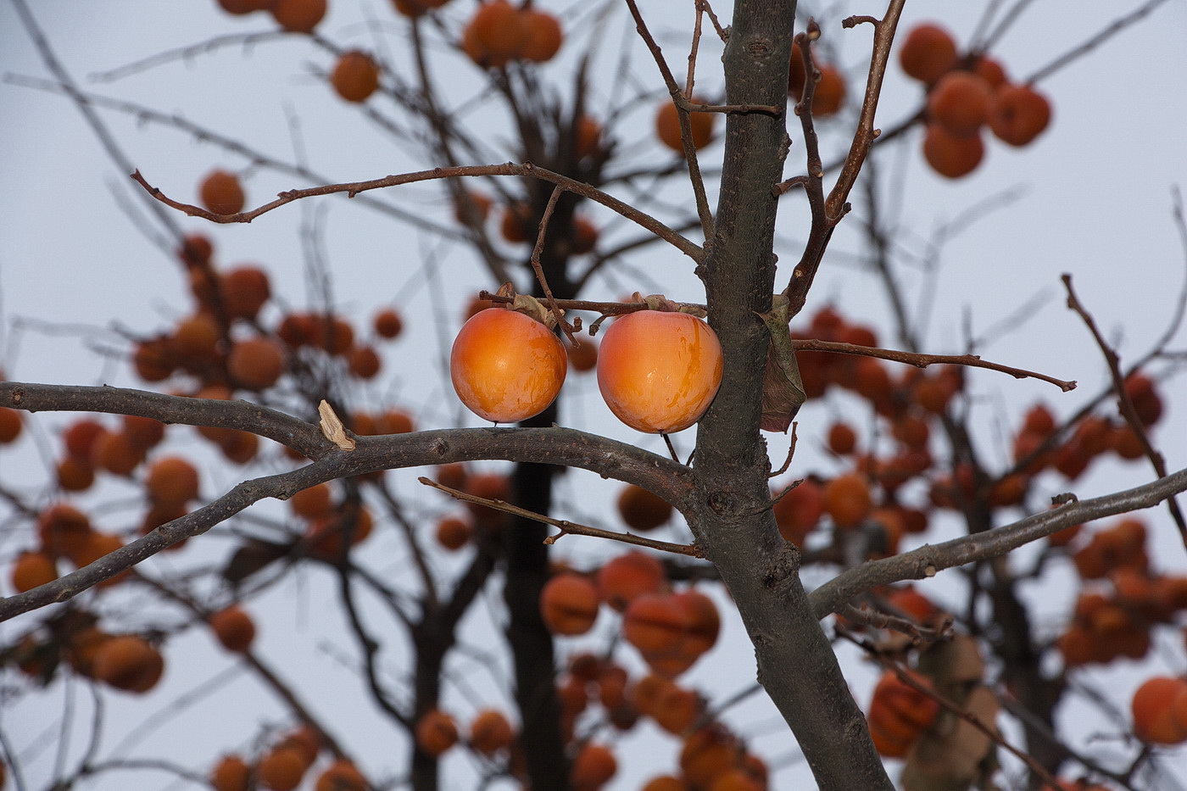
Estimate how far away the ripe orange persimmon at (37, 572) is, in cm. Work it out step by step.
Endpoints: (11, 574), (58, 574)
Physical size ≈ 3.8 cm
Apparent size = 58 - 11 = 47 px
Focal length ≈ 5250 px
Distance from the camera = focal length * physical size / apparent size = 5250 * 3.8 / 47 = 424.5 cm
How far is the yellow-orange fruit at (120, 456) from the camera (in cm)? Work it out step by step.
Endpoints: (91, 454), (143, 454)
Physical size ≈ 4.7 cm
Apparent size = 143 - 91 = 52 px
Distance from the camera = focal length * physical size / apparent size = 5250 * 4.7 / 52 = 474.5 cm
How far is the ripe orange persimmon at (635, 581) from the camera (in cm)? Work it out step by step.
Endpoints: (599, 595), (660, 561)
Physical size ≈ 5.3 cm
Apparent size = sqrt((660 - 599)^2 + (595 - 561)^2) = 70 px
Distance from the camera = focal length * physical size / apparent size = 5250 * 5.3 / 70 = 397.5 cm
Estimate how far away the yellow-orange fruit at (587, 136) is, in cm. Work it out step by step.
Endpoints: (586, 114), (582, 157)
Physical size ≈ 3.9 cm
Apparent size = sqrt((586 - 582)^2 + (157 - 114)^2) = 43 px
Distance from the camera = focal length * physical size / apparent size = 5250 * 3.9 / 43 = 476.2 cm
